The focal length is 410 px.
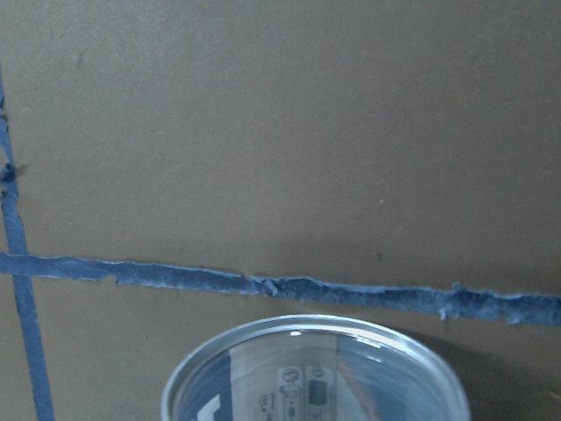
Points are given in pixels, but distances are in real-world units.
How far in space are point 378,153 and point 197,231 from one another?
6.9 cm

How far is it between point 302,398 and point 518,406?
72 millimetres

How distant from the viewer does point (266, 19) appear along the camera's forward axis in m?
0.127

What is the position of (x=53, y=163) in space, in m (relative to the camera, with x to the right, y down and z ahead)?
(-0.088, -0.019, 0.159)

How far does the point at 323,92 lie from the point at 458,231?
0.196 feet

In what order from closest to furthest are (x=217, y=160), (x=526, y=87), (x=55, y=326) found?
1. (x=526, y=87)
2. (x=217, y=160)
3. (x=55, y=326)

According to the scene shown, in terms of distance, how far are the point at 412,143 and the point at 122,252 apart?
0.373 ft

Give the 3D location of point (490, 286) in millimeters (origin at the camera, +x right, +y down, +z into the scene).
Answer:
(65, 23, 126)

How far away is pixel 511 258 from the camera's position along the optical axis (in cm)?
12.3

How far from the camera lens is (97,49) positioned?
0.472 feet

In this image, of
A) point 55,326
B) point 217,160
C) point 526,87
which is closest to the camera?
point 526,87

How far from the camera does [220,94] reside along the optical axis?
136 millimetres

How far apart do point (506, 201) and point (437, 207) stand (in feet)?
0.062

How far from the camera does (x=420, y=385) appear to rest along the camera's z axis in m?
0.132

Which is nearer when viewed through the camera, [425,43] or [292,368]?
[425,43]

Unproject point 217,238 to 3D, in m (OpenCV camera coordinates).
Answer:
(-0.023, 0.009, 0.147)

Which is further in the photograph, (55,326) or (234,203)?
(55,326)

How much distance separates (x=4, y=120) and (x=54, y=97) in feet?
0.087

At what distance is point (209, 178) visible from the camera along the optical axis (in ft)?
0.470

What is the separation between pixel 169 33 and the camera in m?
0.136

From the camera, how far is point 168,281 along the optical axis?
0.156 m

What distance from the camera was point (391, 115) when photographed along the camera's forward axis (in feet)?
0.406
